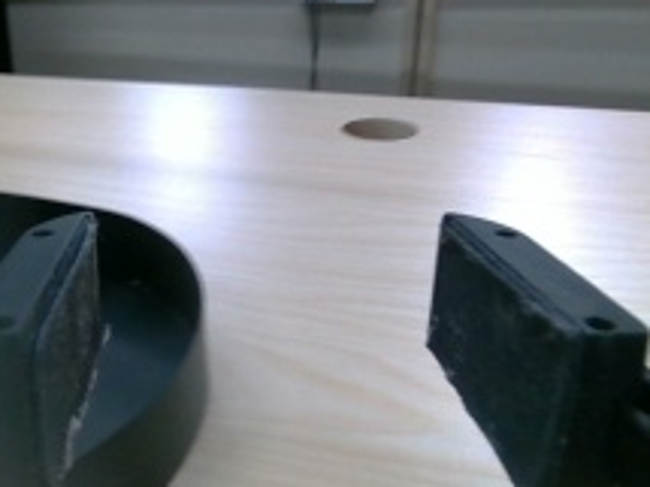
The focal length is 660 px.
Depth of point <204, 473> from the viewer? approx. 17.7 centimetres
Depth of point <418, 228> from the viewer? approx. 31.9 centimetres
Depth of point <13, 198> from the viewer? approx. 25.2 centimetres
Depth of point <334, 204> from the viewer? approx. 33.9 centimetres
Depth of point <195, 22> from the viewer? approx. 154.2 centimetres
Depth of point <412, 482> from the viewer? approx. 18.1 centimetres
